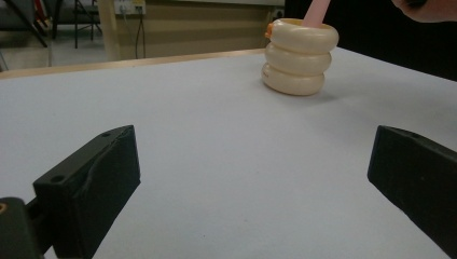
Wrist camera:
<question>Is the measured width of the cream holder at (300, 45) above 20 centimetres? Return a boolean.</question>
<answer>false</answer>
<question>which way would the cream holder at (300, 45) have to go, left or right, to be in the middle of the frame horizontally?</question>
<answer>left</answer>
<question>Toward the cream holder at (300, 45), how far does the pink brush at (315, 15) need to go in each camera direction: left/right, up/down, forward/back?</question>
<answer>left 2.2 centimetres / down 4.3 centimetres / back 0.2 centimetres</answer>
